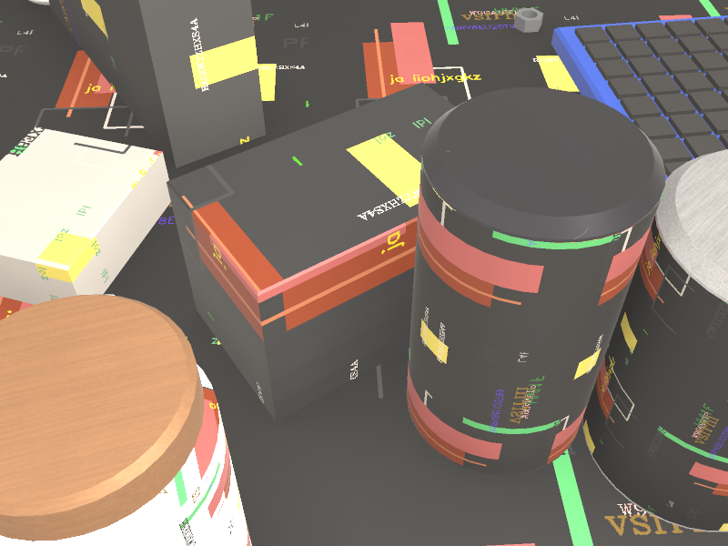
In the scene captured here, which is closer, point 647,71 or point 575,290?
point 575,290

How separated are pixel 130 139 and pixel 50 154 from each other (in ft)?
0.21

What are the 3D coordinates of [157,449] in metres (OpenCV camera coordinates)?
(-0.043, 0.037, 0.162)

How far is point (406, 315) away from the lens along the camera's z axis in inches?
11.76

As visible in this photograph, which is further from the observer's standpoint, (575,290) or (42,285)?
(42,285)

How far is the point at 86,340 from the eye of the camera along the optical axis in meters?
0.18

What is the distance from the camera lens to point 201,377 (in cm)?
19.7

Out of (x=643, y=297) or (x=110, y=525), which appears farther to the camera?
(x=643, y=297)

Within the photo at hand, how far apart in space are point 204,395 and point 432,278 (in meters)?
0.07

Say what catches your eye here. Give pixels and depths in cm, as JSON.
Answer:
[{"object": "can", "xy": [522, 270], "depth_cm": 19.9}, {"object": "nut", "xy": [528, 20], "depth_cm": 49.0}]

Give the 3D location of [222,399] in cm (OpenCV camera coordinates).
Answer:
(-5.5, 4.9, 29.9)

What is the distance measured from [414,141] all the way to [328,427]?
0.371 ft

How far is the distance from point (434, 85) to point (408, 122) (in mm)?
160

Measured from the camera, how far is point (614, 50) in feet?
1.47

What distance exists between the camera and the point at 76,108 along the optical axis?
0.44 m

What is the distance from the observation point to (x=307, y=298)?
0.841 ft

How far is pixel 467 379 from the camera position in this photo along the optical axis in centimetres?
23.9

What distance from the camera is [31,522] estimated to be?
0.15 m
